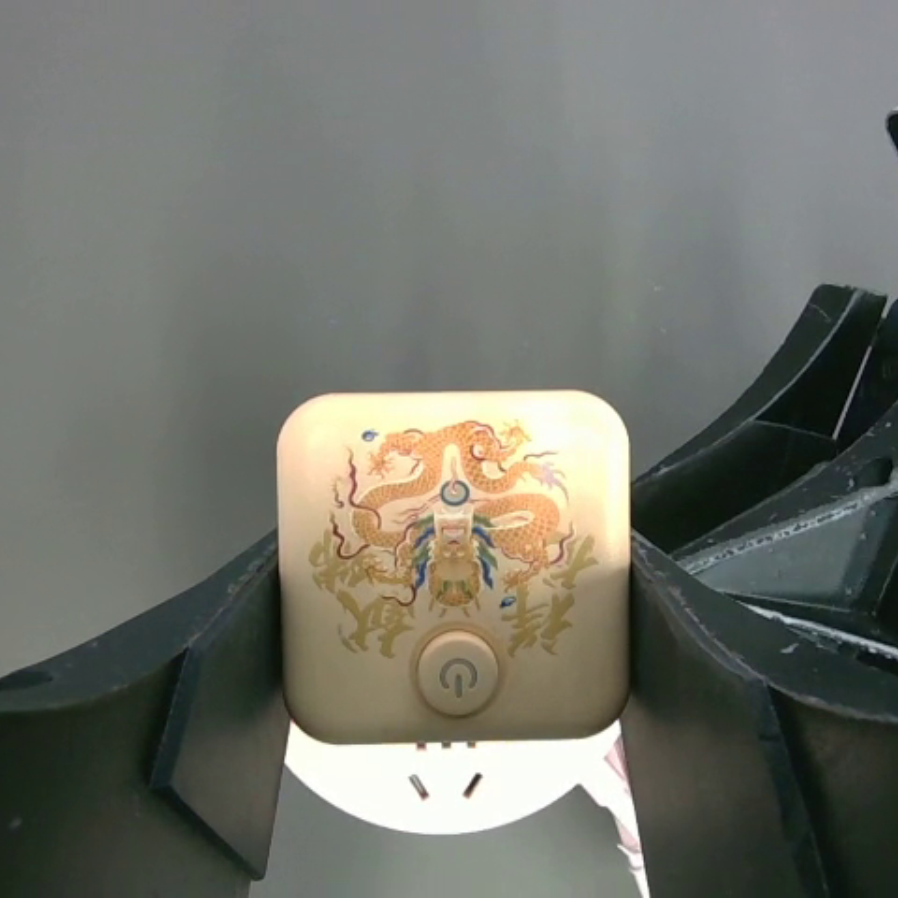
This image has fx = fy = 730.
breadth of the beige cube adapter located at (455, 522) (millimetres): 55
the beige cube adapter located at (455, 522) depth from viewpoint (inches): 5
